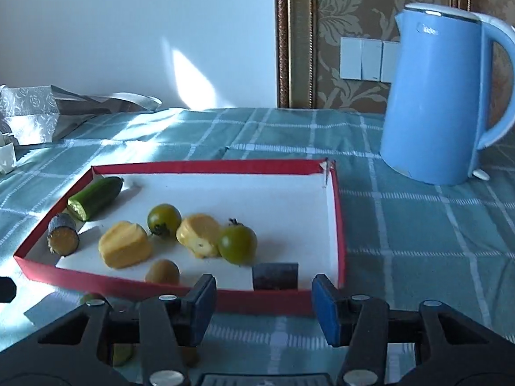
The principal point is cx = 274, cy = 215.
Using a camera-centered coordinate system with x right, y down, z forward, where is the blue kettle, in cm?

[21.9, -9.0, 37.9]

